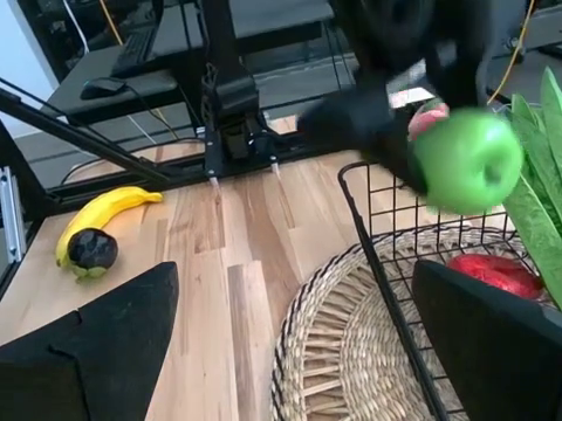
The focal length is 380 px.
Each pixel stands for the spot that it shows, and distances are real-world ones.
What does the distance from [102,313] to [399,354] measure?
1.108ft

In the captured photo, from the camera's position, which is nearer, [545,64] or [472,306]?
[472,306]

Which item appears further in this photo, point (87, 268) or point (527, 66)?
point (527, 66)

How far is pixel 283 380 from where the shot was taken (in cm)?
34.9

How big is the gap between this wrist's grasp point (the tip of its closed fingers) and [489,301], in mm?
48

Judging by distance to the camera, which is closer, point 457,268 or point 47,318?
point 457,268

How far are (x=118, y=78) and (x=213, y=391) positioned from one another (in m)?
0.870

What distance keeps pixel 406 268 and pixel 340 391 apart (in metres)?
0.163

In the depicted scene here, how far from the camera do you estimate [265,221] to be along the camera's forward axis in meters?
0.543

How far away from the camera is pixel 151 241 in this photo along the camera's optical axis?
1.791 ft

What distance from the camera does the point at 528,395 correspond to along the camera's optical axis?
68 millimetres

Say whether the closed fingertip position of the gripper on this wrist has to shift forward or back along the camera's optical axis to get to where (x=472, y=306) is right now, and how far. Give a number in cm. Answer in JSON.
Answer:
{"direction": "back", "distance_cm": 2.8}

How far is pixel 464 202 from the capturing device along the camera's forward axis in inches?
10.73

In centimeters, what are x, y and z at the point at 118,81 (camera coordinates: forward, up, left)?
(93.6, 32.7, 41.0)

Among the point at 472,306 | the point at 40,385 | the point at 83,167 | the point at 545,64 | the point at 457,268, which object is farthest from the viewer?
the point at 545,64

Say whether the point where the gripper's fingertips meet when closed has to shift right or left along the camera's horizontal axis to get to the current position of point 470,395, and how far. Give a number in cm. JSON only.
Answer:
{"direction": "right", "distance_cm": 3.5}

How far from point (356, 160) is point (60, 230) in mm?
498

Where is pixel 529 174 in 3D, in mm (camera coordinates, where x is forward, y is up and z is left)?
(350, 32, -225)

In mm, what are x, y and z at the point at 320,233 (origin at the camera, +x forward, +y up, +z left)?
(506, -30, -52)

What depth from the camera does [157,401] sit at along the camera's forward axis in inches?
13.91

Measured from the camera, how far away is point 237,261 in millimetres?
487

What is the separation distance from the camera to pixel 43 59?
10.453 feet

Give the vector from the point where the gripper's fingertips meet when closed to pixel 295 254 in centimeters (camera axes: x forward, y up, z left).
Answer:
(37.2, -3.7, -1.2)

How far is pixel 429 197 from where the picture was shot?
28.2 cm

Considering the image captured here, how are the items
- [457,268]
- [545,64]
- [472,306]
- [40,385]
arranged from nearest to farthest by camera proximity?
[40,385], [472,306], [457,268], [545,64]

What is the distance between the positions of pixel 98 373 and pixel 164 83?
3.256 ft

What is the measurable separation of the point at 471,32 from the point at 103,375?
29.5 cm
